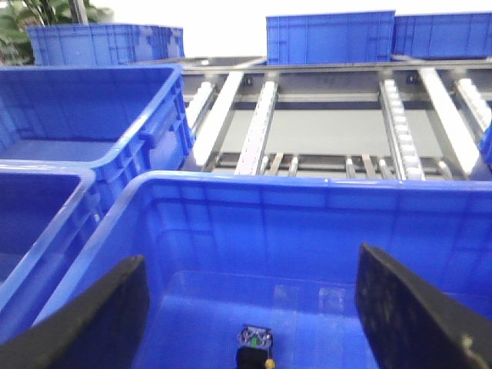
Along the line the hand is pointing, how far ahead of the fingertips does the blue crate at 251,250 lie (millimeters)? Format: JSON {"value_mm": 306}
